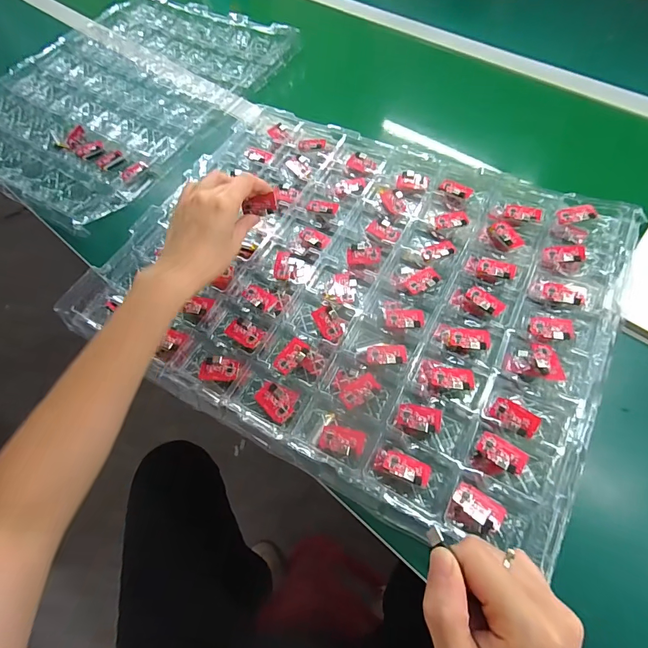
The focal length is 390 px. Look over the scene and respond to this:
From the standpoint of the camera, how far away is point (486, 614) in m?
0.17

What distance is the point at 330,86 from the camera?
0.79 meters

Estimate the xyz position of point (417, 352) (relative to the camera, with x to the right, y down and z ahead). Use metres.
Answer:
(0.086, 0.026, 0.355)

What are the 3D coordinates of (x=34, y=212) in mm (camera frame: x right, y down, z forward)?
(-367, -142, 488)

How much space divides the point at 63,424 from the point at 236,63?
2.007ft

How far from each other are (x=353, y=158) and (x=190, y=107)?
288mm

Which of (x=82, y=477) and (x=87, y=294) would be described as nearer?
(x=82, y=477)

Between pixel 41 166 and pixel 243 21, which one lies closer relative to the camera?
pixel 41 166

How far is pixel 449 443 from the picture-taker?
32.8 centimetres

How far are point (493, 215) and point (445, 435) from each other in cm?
25.8

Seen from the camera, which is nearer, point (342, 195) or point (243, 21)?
point (342, 195)

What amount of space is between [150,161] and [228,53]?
271 mm

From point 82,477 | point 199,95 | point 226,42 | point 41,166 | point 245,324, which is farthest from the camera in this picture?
point 226,42

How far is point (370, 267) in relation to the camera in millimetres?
420

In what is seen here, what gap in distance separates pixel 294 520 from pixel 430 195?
0.80m

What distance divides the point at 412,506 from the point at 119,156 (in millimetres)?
569

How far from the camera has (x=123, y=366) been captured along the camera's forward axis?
0.30 metres

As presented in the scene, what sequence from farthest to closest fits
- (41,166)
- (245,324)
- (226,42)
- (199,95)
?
(226,42), (199,95), (41,166), (245,324)

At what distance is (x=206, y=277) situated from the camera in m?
0.33

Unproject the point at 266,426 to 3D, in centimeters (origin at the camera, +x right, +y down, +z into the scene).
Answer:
(-5.0, 9.0, 34.2)

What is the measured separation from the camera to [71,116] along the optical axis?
583mm

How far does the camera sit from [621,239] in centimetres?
38.4

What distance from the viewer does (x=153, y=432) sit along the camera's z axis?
1.17 metres
